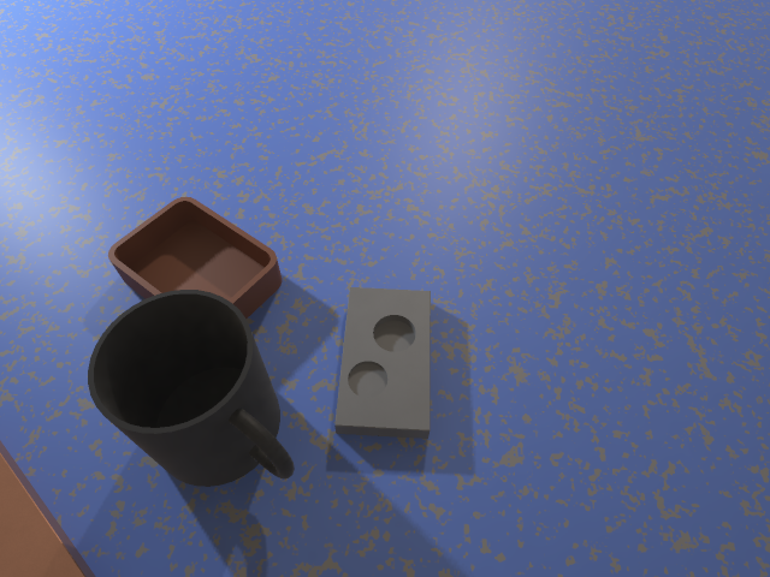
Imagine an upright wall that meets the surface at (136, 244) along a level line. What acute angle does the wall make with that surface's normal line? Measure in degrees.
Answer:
90°
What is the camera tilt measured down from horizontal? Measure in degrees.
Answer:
55°
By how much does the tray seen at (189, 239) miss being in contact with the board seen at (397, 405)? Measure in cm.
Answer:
6 centimetres
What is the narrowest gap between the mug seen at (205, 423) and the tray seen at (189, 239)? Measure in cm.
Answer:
2 centimetres
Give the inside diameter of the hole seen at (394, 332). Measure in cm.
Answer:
3 centimetres
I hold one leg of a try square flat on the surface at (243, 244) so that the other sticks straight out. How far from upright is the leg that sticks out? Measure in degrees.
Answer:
88°
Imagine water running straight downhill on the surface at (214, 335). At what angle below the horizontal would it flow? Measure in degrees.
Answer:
90°
